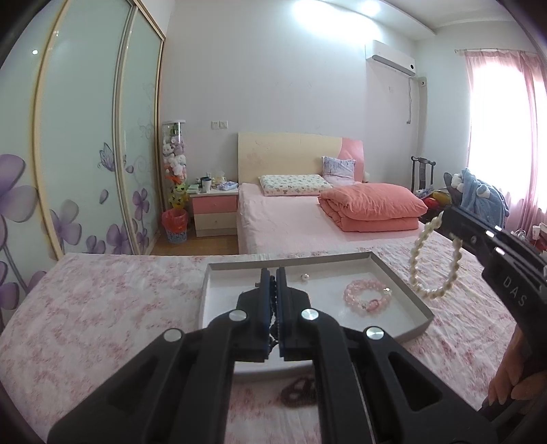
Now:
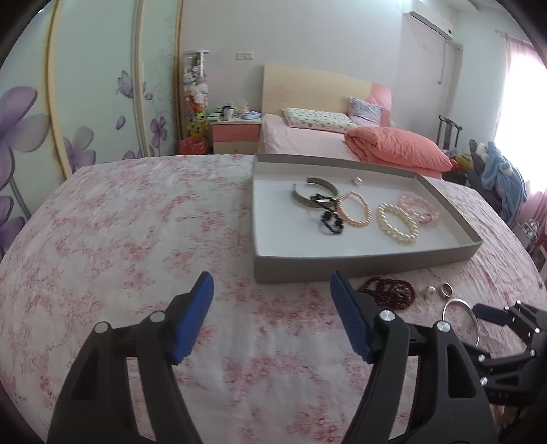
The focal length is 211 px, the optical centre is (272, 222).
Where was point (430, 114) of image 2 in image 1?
[403, 156]
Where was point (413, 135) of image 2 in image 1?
[385, 187]
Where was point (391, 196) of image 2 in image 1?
[341, 285]
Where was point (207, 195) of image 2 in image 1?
[170, 304]
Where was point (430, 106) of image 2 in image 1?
[402, 148]
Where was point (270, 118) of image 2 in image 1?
[247, 187]
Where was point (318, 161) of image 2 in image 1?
[266, 264]
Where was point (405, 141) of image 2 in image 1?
[377, 196]
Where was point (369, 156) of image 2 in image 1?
[343, 218]
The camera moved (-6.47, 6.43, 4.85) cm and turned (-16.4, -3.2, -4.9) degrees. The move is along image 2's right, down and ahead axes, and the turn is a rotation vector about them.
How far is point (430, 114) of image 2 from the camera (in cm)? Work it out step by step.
Match in image 1: (403, 156)
Lens distortion: too large to triangulate
Depth by eye ≈ 199.1 cm
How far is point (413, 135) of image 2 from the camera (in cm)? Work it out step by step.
Match in image 1: (385, 187)
Lens distortion: too large to triangulate
Depth by eye ≈ 112.1 cm
